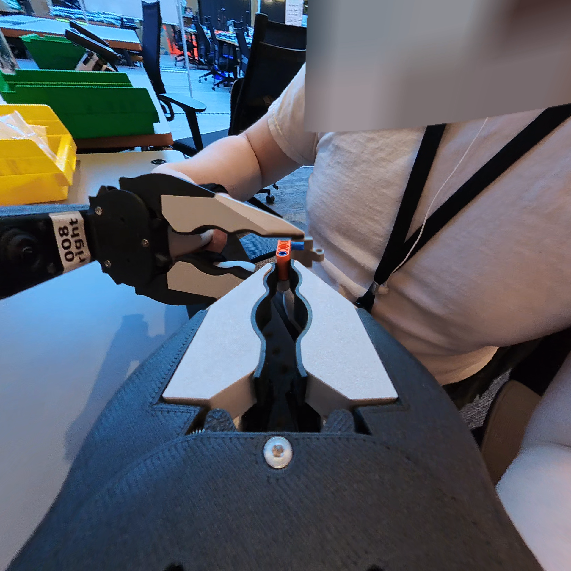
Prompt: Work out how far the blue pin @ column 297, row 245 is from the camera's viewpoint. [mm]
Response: 152 millimetres

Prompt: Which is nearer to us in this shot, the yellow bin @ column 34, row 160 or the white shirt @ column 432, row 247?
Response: the white shirt

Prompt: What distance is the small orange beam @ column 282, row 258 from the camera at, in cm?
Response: 13.4 centimetres

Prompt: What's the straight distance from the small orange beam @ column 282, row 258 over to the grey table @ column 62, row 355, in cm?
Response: 26.9 centimetres

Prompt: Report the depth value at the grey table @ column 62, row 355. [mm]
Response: 246 millimetres

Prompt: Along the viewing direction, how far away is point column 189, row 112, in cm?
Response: 110.4 centimetres

